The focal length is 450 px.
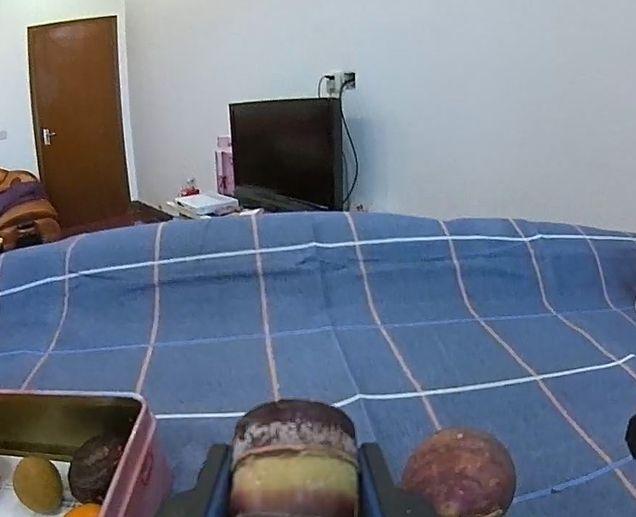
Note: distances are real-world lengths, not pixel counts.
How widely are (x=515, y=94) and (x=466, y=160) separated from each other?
283mm

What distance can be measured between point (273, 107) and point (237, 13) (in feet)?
2.762

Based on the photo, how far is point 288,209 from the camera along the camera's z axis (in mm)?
1871

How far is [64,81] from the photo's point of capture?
3.443 metres

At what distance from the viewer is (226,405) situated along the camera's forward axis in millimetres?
249

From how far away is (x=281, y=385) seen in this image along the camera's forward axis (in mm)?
269

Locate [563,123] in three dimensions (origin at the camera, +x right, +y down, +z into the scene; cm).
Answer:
(67.1, -40.4, 106.2)

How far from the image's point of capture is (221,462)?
98 millimetres

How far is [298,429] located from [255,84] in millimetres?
2319

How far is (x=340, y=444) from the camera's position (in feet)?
0.320

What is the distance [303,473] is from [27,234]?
3255 mm

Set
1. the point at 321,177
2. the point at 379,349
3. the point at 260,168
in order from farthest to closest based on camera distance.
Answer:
the point at 260,168 → the point at 321,177 → the point at 379,349

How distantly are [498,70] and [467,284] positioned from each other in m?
1.074

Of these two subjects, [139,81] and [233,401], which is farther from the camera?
[139,81]

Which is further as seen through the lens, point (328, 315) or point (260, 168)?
point (260, 168)

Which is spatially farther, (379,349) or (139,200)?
(139,200)

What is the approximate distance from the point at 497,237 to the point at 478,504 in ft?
1.054

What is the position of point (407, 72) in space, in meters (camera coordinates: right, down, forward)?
(0.315, -0.667, 1.454)

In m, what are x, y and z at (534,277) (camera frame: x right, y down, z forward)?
(0.213, 0.011, 0.401)

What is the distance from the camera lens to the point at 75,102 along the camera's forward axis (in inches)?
140.59

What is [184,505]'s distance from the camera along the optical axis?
3.22 inches

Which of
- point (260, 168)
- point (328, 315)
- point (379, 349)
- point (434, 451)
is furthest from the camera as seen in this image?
point (260, 168)

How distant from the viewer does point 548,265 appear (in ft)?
1.339
